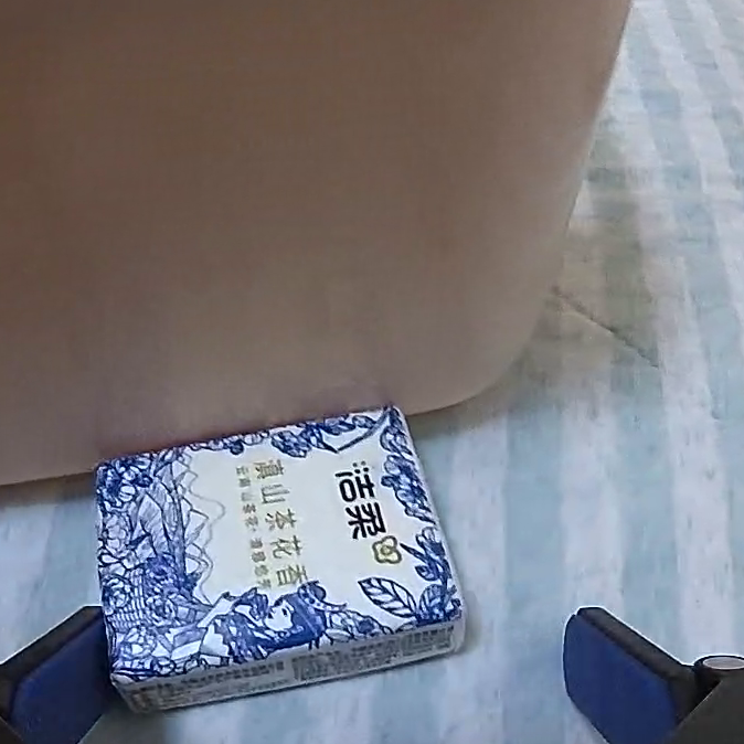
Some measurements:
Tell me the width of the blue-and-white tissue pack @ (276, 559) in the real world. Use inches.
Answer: 2.5
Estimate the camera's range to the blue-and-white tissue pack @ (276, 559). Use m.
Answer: 0.145
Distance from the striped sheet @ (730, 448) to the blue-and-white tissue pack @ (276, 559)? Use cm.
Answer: 10.9
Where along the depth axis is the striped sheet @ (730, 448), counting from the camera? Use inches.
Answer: 7.1
